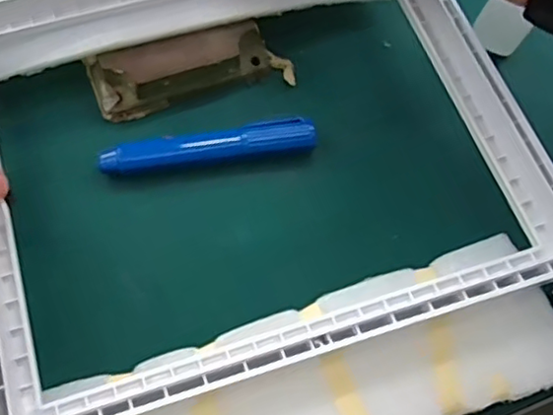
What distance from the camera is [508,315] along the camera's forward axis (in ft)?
1.22

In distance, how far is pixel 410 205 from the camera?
16.53 inches

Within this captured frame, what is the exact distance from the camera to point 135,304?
0.39 meters

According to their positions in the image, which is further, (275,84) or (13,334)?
(275,84)

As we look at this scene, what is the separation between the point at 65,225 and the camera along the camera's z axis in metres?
0.39

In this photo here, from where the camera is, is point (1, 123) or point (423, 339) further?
point (1, 123)

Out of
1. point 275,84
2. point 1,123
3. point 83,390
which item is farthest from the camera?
point 275,84

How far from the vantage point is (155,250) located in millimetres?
402

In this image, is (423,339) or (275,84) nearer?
(423,339)

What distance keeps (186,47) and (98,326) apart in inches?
7.49

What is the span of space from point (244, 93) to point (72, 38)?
4.95 inches

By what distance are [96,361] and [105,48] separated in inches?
7.90

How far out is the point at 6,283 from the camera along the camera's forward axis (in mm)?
339

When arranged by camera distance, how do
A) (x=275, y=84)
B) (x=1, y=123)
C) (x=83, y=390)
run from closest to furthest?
1. (x=83, y=390)
2. (x=1, y=123)
3. (x=275, y=84)

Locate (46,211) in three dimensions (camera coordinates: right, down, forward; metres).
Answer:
(-0.148, 0.002, 0.394)

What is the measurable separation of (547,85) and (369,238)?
17.9 centimetres

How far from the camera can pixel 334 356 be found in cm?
34.6

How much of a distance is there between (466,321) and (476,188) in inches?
3.58

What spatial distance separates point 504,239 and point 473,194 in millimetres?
33

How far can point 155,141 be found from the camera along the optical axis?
1.336ft

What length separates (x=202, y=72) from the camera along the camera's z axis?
1.378 feet

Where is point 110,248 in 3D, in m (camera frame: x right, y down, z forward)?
(-0.106, 0.025, 0.396)

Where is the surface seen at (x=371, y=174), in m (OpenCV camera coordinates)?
(0.061, -0.024, 0.429)
